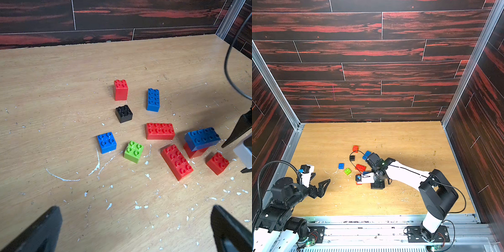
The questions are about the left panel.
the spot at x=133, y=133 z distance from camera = 35.6 cm
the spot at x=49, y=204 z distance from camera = 25.6 cm
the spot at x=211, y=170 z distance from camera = 32.6 cm
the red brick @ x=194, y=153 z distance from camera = 31.8 cm
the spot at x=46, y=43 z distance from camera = 52.3 cm
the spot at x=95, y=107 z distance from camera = 38.8 cm
